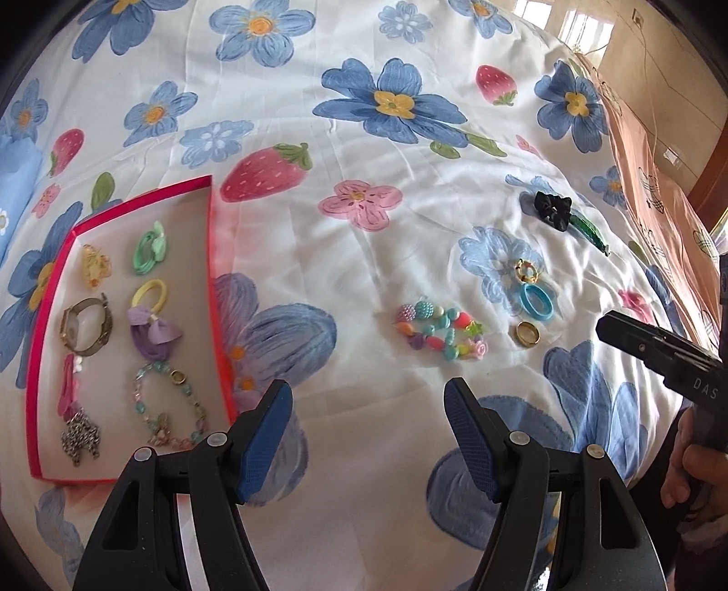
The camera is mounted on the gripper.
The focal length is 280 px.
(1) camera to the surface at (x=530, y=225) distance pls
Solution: 0.292 m
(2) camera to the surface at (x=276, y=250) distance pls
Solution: 0.228 m
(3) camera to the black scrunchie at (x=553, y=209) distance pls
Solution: 0.300 m
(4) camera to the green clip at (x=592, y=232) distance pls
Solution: 0.304 m
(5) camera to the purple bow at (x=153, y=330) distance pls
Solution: 0.155 m
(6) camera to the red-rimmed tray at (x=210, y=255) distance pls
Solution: 0.191 m
